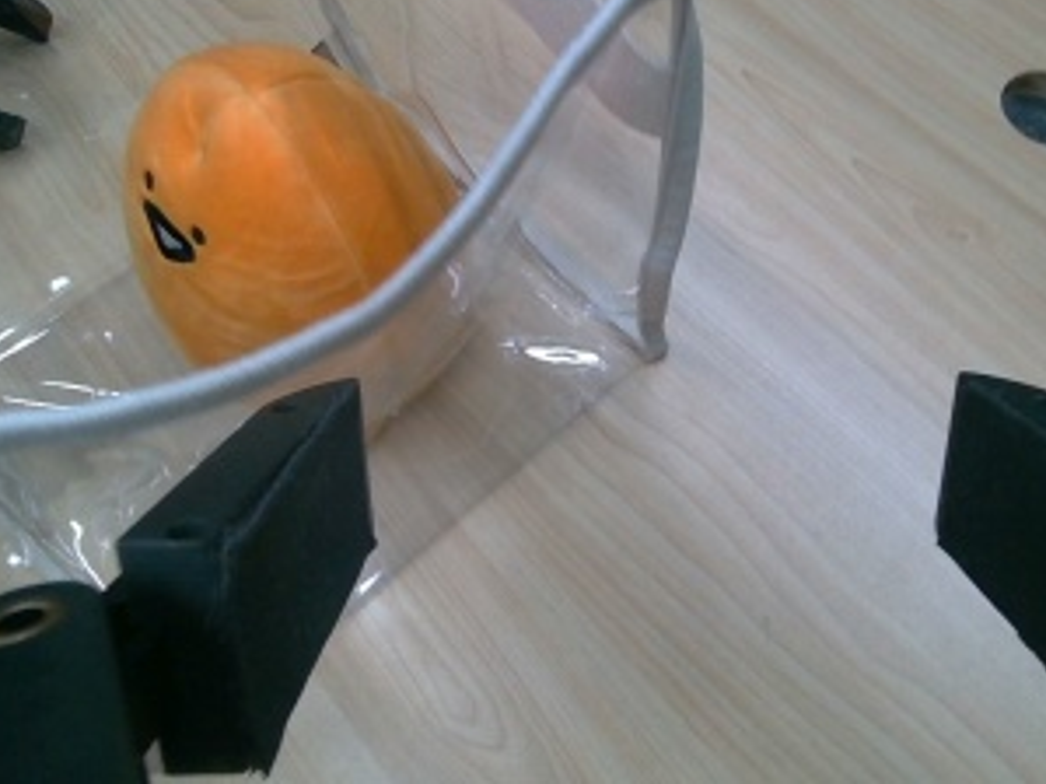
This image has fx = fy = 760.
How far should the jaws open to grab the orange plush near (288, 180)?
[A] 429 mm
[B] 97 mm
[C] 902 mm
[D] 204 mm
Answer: [B] 97 mm
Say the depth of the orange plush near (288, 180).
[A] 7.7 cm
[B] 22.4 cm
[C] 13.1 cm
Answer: [B] 22.4 cm
